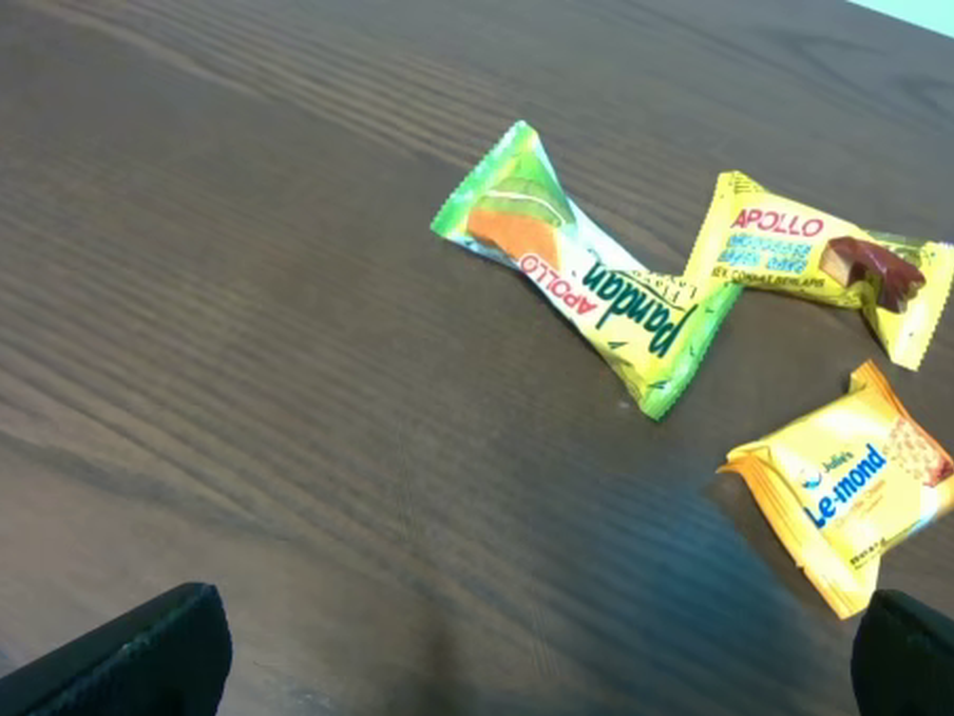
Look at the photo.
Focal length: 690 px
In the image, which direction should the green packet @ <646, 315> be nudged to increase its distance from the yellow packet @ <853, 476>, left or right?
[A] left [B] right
[A] left
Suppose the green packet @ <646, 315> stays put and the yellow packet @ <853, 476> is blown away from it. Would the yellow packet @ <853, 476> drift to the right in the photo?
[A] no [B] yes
[B] yes
